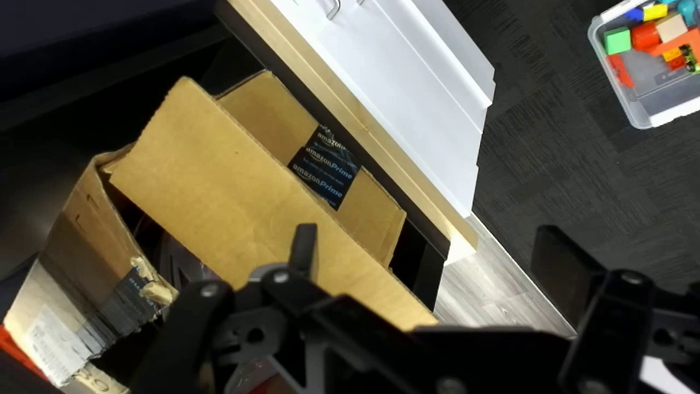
Question: I'd like the distance from the camera to the carpet seen at x=546, y=137.
(a) 133.8 centimeters (b) 86.2 centimeters
Answer: a

Question: Let me know the depth of the surface at x=354, y=109.
(a) 50.3 centimeters (b) 24.1 centimeters (c) 34.8 centimeters
Answer: a

Question: So how far away from us is the surface at x=655, y=64 in this picture?
(a) 79.3 centimeters (b) 112.3 centimeters
Answer: b

Question: does the camera sit more than 230 centimeters from the surface at x=535, y=133
(a) No (b) Yes
Answer: a

Question: At what distance from the camera does the surface at x=305, y=118 appear?
(a) 22.4 centimeters (b) 45.5 centimeters
Answer: b

